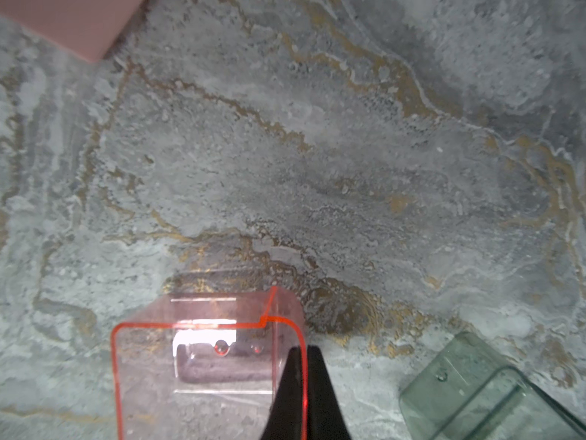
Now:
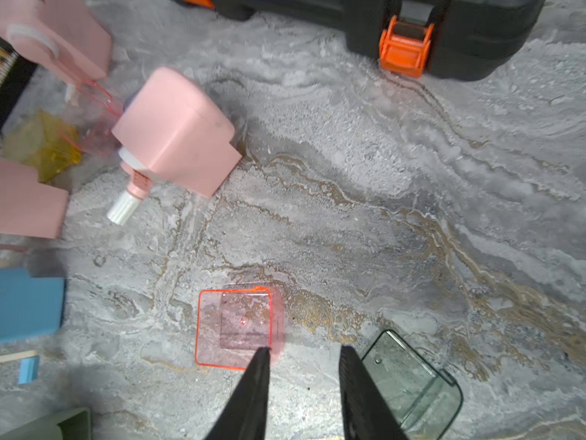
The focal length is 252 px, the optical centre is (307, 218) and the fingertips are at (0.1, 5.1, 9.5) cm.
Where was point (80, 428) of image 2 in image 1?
out of view
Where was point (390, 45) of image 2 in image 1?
out of view
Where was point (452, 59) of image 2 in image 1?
out of view
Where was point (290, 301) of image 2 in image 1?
[305, 297]
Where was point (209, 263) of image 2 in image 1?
[123, 227]
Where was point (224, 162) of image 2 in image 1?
out of view
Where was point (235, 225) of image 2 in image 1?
[176, 144]
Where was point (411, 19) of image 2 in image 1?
out of view
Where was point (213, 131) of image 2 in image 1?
out of view
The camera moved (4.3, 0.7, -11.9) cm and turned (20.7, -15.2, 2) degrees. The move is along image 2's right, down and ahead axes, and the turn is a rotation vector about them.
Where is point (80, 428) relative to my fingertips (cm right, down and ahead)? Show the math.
Match in image 1: out of view, so can't triangulate
Estimated depth ~ 21.4 cm
Right of the camera ~ -19.4 cm
Down from the camera ~ 16.7 cm
Offset = (right, down, depth) - fingertips = (-19.4, 16.7, 21.4) - (0.1, 5.1, 9.5) = (-19.5, 11.6, 11.9) cm
Between the fingers? no
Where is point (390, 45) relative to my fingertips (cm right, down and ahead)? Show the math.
Match in image 1: out of view, so can't triangulate
Estimated depth ~ 19.5 cm
Right of the camera ~ 6.4 cm
Down from the camera ~ -12.6 cm
Offset = (right, down, depth) - fingertips = (6.4, -12.6, 19.5) - (0.1, 5.1, 9.5) = (6.3, -17.7, 10.0) cm
Between the fingers? no
